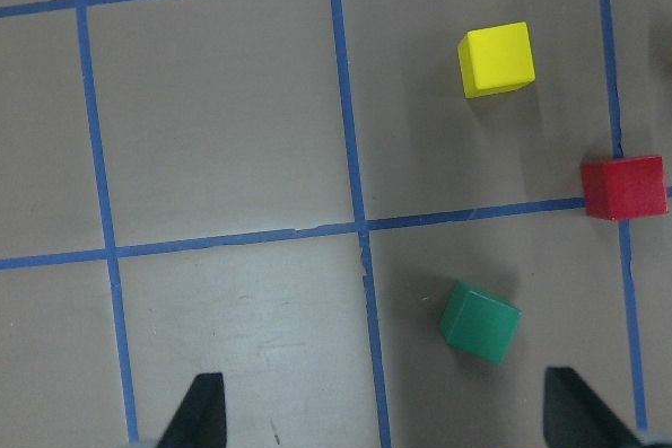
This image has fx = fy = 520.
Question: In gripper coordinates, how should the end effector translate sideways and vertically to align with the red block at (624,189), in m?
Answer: right: 0.219 m, up: 0.031 m

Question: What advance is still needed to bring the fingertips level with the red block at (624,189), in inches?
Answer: 10.9 in

